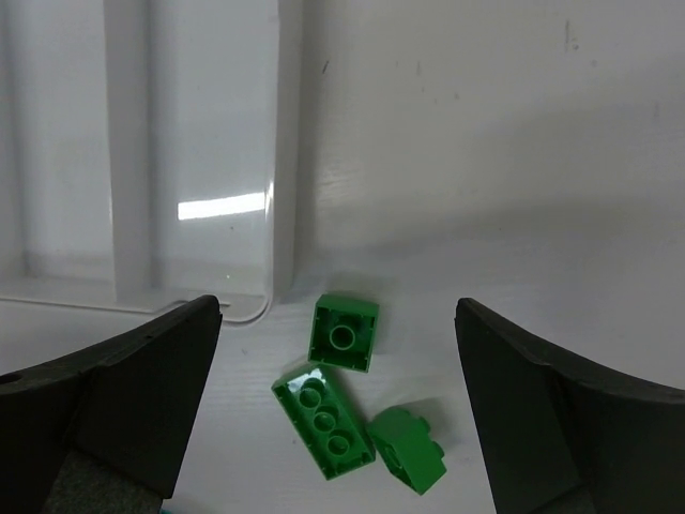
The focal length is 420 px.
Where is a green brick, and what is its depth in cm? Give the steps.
Location: (313, 398)
Edge pixels: (296, 371), (354, 468)
Size in pixels = √((354 − 296)² + (468 − 371)²) = 113 px
Actual size ≈ 6.5 cm
Depth = focal length × actual size ÷ size in pixels = 420 × 6.5 ÷ 113 = 24.2 cm
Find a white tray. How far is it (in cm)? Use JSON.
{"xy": [148, 111], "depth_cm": 21.9}
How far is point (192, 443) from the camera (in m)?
0.255
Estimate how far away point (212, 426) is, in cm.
25.1
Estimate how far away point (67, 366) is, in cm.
8.4
